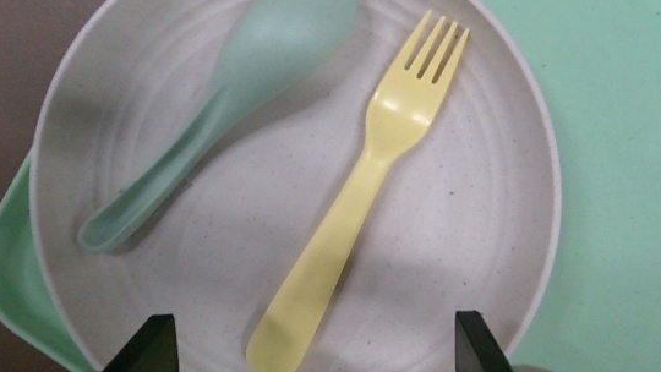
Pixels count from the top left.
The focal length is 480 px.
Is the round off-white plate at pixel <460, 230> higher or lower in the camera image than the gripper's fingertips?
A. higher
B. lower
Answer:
A
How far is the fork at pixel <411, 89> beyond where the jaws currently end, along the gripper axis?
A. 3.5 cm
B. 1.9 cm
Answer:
A
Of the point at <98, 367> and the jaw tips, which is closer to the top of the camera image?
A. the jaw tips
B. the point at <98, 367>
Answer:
A
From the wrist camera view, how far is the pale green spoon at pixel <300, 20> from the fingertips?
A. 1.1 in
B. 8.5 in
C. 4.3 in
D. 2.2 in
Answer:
C
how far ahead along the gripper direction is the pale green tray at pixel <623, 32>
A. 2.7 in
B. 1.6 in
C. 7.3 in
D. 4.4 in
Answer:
B
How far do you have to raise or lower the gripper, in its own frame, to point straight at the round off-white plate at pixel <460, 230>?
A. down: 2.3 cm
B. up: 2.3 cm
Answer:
B
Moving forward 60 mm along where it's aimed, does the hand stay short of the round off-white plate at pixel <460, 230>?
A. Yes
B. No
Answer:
B
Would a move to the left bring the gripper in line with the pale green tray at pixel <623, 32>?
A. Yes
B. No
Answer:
B
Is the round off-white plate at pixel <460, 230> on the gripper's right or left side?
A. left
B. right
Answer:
B
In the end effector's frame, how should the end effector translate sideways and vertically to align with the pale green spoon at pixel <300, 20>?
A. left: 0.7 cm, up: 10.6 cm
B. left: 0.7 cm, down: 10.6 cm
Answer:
A
